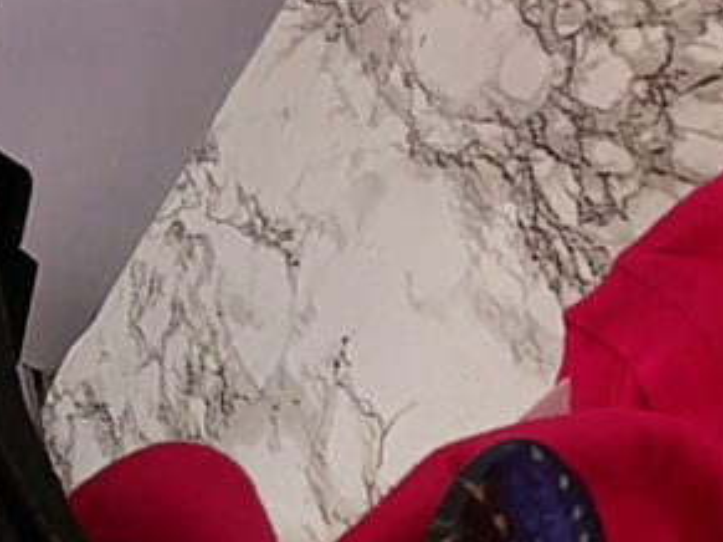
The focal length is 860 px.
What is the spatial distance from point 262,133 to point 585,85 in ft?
0.765

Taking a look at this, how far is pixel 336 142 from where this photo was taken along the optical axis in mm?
420

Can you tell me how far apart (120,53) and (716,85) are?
44.5 centimetres

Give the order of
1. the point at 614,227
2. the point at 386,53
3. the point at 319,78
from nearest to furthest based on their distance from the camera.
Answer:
the point at 614,227, the point at 386,53, the point at 319,78

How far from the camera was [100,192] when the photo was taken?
620 millimetres

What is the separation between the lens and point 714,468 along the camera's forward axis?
0.154 metres

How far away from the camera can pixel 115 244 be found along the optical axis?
2.108 feet

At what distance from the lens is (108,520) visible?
0.114 m

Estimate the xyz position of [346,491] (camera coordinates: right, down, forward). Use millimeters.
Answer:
(-4, 82, 316)

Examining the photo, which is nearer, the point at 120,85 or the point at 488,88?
the point at 488,88

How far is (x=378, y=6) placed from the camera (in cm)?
43.8

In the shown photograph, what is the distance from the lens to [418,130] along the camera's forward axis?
14.59 inches

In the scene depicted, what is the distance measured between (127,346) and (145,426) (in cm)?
7.5

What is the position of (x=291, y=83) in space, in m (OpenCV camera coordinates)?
(-0.039, -0.107, 0.480)

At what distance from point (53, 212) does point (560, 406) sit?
0.477m

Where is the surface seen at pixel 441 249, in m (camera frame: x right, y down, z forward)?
(0.031, -0.008, 0.331)

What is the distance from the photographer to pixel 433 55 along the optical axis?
1.253 feet

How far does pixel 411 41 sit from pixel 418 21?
0.035 ft

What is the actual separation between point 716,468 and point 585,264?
4.93 inches

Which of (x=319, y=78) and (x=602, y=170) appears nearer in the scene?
(x=602, y=170)

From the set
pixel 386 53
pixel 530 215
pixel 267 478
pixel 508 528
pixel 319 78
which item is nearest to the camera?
pixel 508 528

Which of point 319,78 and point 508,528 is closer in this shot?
point 508,528

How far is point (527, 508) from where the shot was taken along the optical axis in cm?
10.3
